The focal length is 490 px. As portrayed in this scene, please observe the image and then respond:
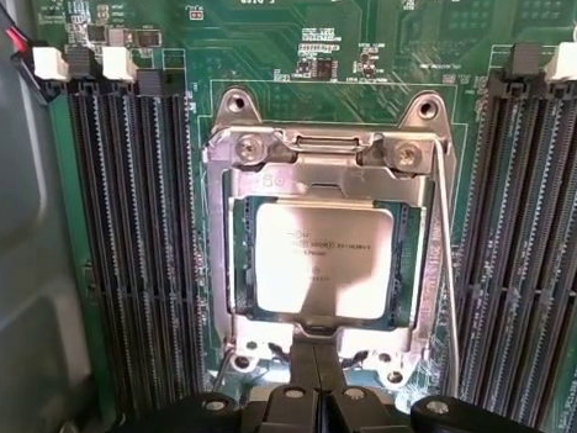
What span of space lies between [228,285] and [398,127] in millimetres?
77

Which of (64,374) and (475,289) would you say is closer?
(475,289)

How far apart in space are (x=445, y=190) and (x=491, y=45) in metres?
0.042

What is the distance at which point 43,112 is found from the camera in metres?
0.155

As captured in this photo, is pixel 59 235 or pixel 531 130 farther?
pixel 59 235

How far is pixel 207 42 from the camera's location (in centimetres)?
14.5

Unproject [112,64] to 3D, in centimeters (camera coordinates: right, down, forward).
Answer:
(-4.8, -4.1, 13.1)

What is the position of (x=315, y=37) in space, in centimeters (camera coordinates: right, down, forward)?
(0.7, -5.1, 14.1)

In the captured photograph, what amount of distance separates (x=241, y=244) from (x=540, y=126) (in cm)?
9.6

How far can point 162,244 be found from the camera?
16.8cm

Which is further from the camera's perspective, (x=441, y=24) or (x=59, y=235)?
(x=59, y=235)

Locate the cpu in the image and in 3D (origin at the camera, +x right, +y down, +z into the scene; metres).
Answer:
[322,259], at (0.011, 0.014, 0.156)

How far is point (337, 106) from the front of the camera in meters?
0.147

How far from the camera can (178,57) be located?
0.148m

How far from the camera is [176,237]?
0.166 m

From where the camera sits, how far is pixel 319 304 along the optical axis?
0.162 meters

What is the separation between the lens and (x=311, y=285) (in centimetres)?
16.0

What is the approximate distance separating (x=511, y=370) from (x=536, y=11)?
0.372 ft
